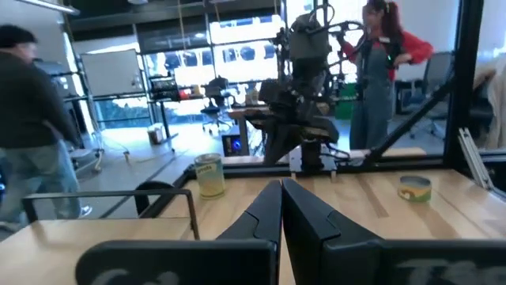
How wide is the can at x=208, y=161 where the fingers would close on it?
1: 63mm 2: 131mm 3: 272mm 4: 31mm
1
please estimate depth for the can at x=208, y=161
1: 614mm 2: 6431mm 3: 2939mm 4: 1343mm
1
How long is the can at x=208, y=161 from one end to the other?
1: 201mm 2: 111mm 3: 363mm
2
